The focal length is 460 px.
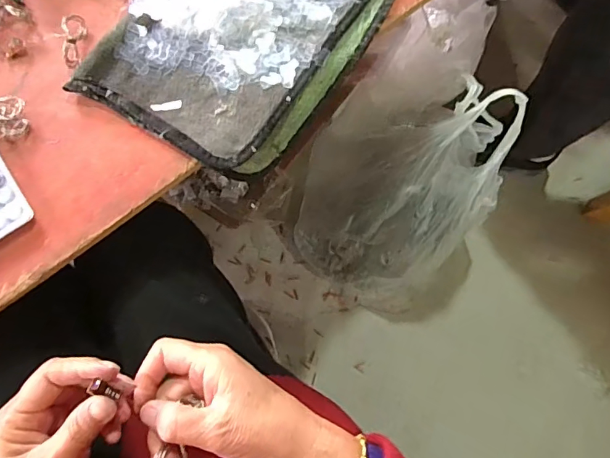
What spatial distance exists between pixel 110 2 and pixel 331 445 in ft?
1.336

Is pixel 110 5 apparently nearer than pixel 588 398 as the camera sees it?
Yes

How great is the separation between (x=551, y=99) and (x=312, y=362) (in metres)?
0.564

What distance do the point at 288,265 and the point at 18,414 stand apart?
0.648 meters

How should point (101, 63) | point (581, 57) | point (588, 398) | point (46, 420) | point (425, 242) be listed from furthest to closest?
point (588, 398)
point (425, 242)
point (581, 57)
point (101, 63)
point (46, 420)

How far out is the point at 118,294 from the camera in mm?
451

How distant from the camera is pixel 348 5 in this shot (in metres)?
0.407

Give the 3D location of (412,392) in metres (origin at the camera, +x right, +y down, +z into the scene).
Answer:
(0.180, 0.282, 0.892)

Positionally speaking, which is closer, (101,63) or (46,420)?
(46,420)

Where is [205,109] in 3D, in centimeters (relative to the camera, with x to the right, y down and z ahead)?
(-8.4, -10.0, 37.3)

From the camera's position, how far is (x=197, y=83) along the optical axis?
377mm

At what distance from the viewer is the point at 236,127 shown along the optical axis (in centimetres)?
37.1

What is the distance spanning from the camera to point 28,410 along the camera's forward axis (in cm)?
27.7

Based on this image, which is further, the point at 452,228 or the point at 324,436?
the point at 452,228

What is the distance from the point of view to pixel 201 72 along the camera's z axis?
1.245ft

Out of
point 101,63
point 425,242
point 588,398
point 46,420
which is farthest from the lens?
point 588,398

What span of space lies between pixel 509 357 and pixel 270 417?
2.384 ft

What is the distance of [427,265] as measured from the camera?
91.4cm

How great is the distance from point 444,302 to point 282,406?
0.671m

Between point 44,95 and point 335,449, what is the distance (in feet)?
1.166

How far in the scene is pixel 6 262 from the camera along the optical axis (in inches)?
13.01

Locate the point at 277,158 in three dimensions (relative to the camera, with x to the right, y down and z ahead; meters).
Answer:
(-0.026, -0.063, 0.405)

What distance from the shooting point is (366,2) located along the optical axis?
0.413 meters
